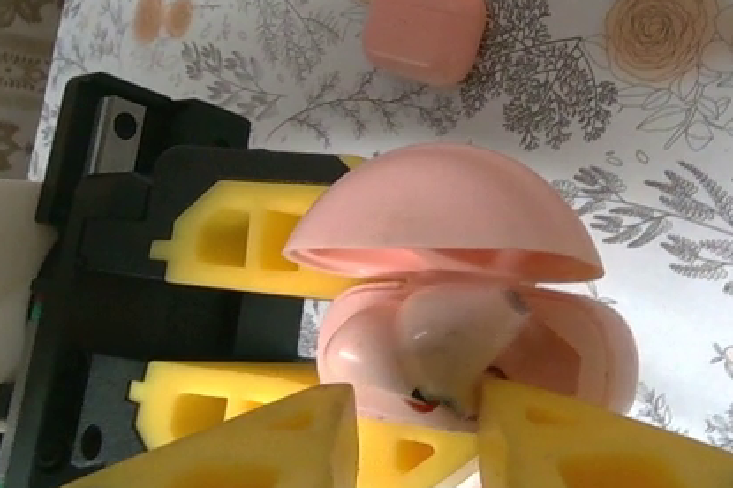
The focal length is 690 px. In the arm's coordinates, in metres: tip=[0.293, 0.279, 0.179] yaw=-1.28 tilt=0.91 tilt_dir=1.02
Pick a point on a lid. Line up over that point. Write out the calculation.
Lid: pixel (426, 207)
Going straight down, the gripper lands at: (434, 409)
Offset right in the picture ≈ 0.006 m
Offset up in the picture ≈ 0.026 m
Picture right, in the arm's axes = (cos(yaw), sin(yaw)) = (cos(-1.28), sin(-1.28)) = (0.287, -0.958)
Picture up, in the arm's axes = (-sin(yaw), cos(yaw)) = (0.958, 0.287)
Move = offset right × picture right + offset up × picture up = 0.006 × (0.287, -0.958) + 0.026 × (0.958, 0.287) = (0.027, 0.002) m
Target = tip + move = (0.293, 0.279) + (0.027, 0.002) = (0.320, 0.281) m
Length of the move = √(0.027² + 0.002²) = 0.027 m
Lined up already (within 0.02 m)? 0.027 ≥ 0.02, so no
